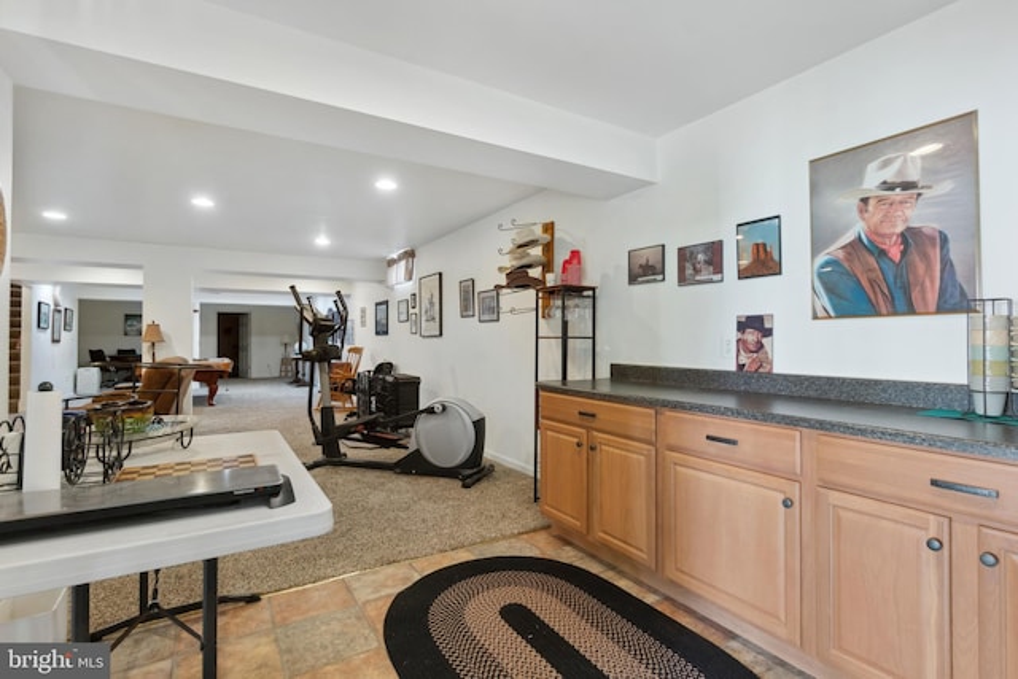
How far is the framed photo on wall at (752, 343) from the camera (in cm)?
241.6
